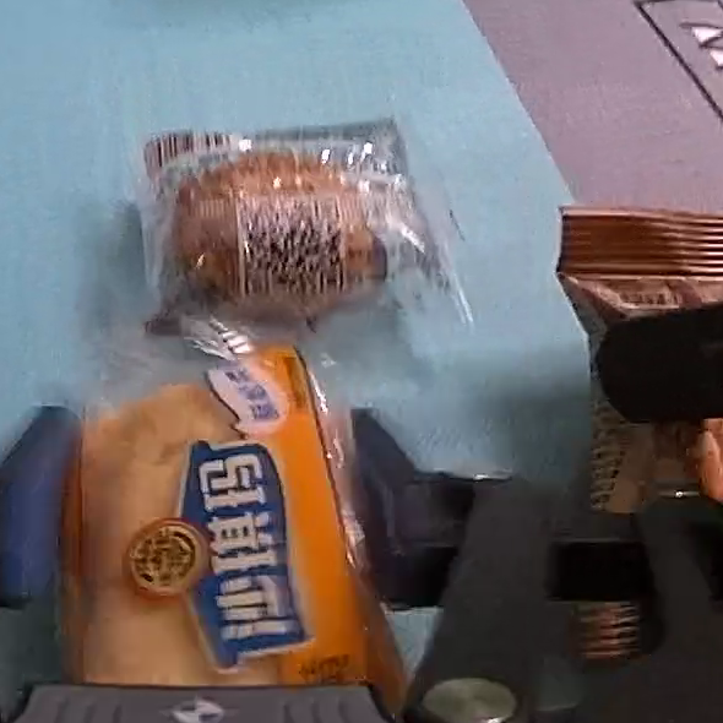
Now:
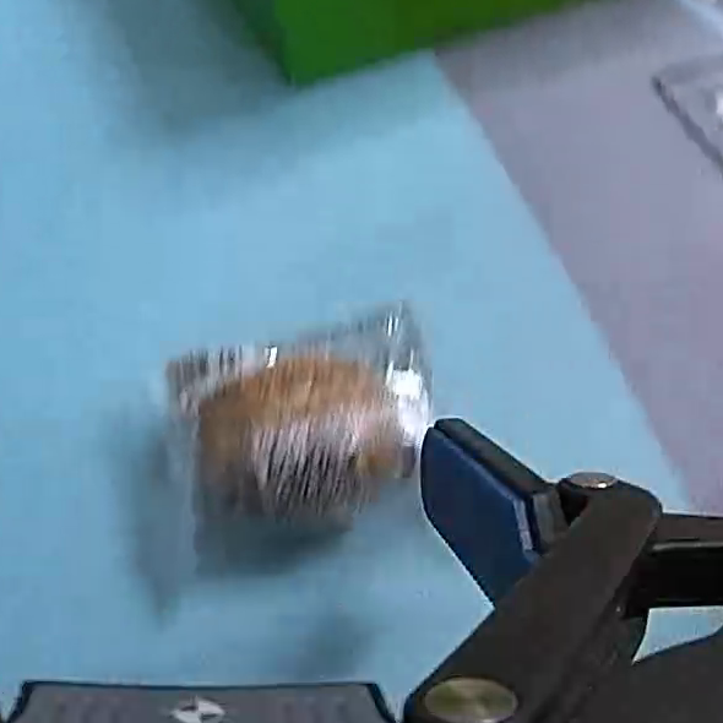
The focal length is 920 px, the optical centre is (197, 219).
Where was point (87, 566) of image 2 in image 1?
[38, 336]
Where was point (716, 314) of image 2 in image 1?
[684, 200]
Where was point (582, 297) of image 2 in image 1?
[557, 161]
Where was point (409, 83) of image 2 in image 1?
out of view
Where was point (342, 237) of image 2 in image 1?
[327, 75]
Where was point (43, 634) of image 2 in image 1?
out of view
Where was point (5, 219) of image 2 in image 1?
out of view
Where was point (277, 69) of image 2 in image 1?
out of view
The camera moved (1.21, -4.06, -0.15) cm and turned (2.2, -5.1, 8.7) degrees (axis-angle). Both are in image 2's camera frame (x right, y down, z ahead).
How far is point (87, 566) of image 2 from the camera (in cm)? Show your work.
Same point in image 1: (38, 336)
Lens distortion: too large to triangulate
Depth: about 18.8 cm
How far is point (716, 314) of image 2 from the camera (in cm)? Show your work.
Same point in image 1: (684, 200)
Lens distortion: too large to triangulate
Depth: about 20.1 cm
